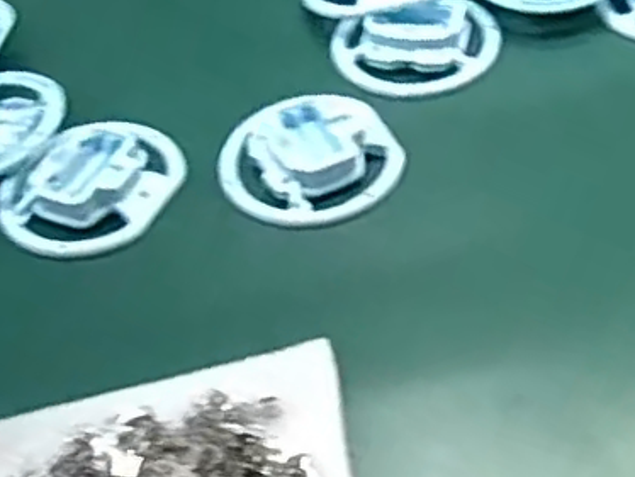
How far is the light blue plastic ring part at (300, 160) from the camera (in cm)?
56.2
